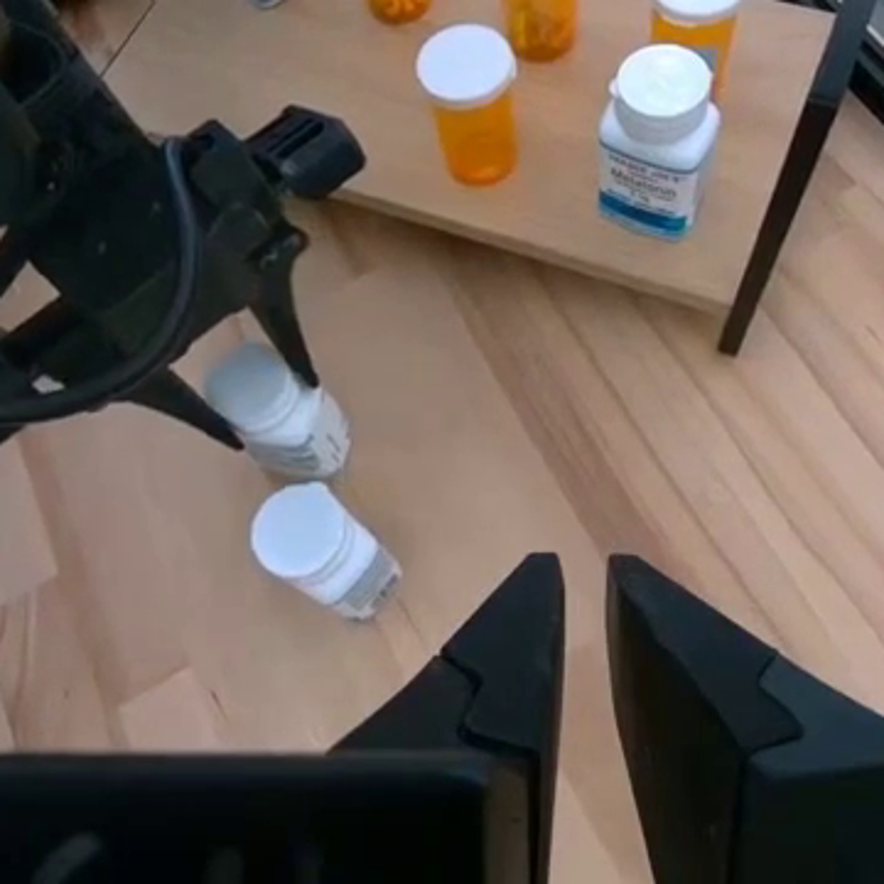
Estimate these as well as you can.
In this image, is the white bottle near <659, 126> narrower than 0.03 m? no
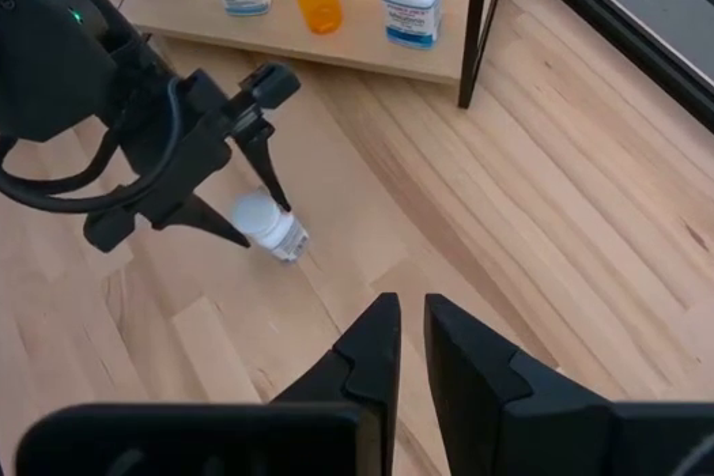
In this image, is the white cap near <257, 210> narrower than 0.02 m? no
